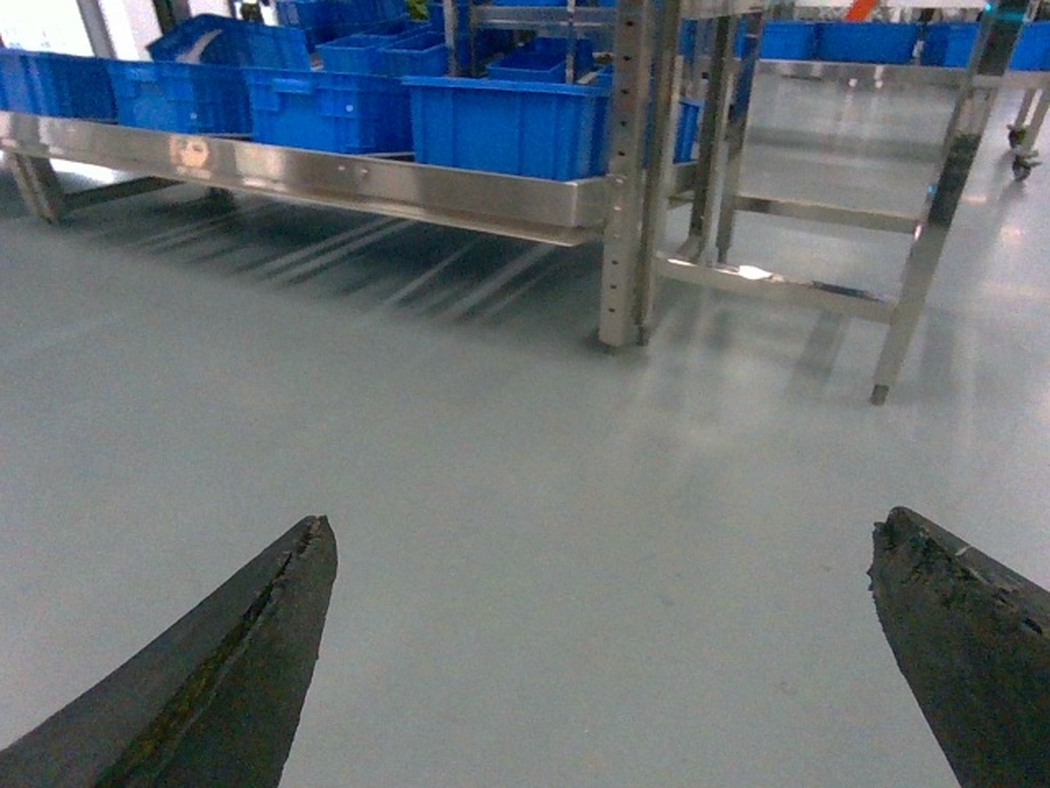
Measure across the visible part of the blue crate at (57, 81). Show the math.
Actual size ~ 15.2 cm
Endpoints: (55, 116), (60, 54)
Apparent size = sqrt((60 - 55)**2 + (116 - 54)**2) = 62 px
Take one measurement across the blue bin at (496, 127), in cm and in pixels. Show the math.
Actual size ~ 34.5 cm
Endpoints: (413, 121), (597, 135)
Apparent size = sqrt((597 - 413)**2 + (135 - 121)**2) = 185 px
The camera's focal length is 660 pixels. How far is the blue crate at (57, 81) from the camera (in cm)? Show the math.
Depth = focal length * actual size / apparent size = 660 * 15.2 / 62 = 161.8 cm
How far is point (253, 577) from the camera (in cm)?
8.4
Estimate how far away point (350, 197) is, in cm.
130.3
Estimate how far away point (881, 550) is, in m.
0.11
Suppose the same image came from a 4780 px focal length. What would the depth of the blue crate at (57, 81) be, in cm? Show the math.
Depth = focal length * actual size / apparent size = 4780 * 15.2 / 62 = 1171.9 cm
